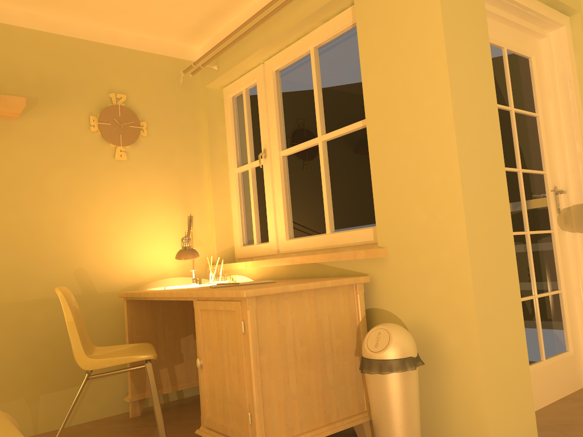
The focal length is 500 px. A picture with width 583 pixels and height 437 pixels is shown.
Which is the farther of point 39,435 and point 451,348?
point 39,435

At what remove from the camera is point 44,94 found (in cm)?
296

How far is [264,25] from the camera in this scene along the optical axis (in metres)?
2.99

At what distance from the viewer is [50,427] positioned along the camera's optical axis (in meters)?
2.77

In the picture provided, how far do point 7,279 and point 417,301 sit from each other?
2.15 metres

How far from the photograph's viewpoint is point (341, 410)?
2.16m

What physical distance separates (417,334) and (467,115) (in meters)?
0.93

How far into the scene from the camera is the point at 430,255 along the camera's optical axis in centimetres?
207

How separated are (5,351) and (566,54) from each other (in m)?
3.51

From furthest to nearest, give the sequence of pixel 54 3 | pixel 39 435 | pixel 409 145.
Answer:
pixel 54 3
pixel 39 435
pixel 409 145

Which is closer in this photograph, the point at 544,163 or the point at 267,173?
the point at 544,163

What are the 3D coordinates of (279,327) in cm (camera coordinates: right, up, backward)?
(-5, -43, -201)

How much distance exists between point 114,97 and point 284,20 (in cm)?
120

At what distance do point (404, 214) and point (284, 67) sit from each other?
1.40m

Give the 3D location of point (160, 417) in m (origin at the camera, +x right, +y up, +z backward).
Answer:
(-0.59, -0.90, -2.27)

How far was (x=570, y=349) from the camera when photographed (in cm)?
274

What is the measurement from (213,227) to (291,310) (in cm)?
158

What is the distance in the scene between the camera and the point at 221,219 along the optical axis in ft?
11.6

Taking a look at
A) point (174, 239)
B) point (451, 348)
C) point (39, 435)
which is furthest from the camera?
point (174, 239)

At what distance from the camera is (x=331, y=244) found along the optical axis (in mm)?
2738

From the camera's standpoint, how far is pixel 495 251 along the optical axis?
2.05 m

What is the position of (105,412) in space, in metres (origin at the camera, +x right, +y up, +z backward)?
(-1.09, -1.13, -2.95)

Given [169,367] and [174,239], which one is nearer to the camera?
[169,367]
